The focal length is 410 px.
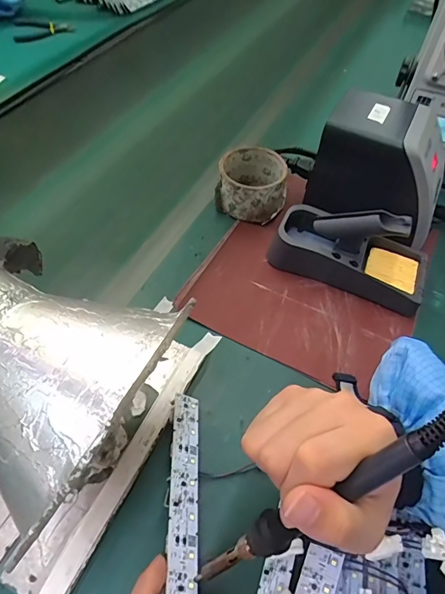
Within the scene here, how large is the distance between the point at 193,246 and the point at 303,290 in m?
0.136

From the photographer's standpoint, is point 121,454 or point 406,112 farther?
point 406,112

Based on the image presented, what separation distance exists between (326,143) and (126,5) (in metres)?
0.799

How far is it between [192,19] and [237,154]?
1.020 meters

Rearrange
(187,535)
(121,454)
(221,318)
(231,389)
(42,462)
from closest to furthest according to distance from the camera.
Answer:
(42,462), (187,535), (121,454), (231,389), (221,318)

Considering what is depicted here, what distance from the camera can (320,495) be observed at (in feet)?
0.619

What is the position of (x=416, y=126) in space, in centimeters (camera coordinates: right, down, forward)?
(20.1, -17.7, 42.5)

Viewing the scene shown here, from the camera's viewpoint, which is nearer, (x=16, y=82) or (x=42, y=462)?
(x=42, y=462)

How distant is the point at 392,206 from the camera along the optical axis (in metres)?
0.492

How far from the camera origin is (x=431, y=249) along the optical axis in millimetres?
516

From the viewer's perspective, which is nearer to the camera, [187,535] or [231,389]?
[187,535]

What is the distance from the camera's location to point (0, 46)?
834 millimetres

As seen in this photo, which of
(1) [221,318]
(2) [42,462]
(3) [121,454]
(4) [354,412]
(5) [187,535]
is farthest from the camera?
(1) [221,318]

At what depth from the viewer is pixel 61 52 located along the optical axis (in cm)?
82.1

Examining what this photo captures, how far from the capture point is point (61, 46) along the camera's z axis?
84.2 cm

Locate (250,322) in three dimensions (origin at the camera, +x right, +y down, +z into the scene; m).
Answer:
(0.029, 0.027, 0.422)

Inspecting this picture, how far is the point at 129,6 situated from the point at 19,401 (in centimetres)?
107.3

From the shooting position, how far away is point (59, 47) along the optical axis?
0.838m

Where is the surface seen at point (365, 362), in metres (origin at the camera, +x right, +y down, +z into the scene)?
(0.140, 0.064, 0.402)

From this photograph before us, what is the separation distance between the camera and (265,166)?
1.750 feet

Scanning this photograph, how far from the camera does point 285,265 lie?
0.464 meters

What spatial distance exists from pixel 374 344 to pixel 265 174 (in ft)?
0.870

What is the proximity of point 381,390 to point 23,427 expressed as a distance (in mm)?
244
